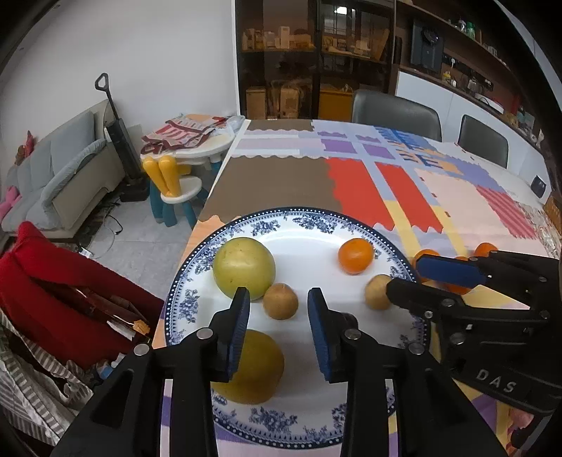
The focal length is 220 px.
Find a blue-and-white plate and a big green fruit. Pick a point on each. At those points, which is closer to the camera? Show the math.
Blue-and-white plate: pixel (196, 281), depth ≈ 17.0 cm
Big green fruit: pixel (244, 266), depth ≈ 14.6 cm
Depths: 14.6 < 17.0
Closer to the camera: big green fruit
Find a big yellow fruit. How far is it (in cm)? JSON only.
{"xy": [260, 369], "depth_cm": 9.6}
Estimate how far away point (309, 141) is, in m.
0.406
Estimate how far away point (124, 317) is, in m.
0.185
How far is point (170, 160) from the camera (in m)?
0.913
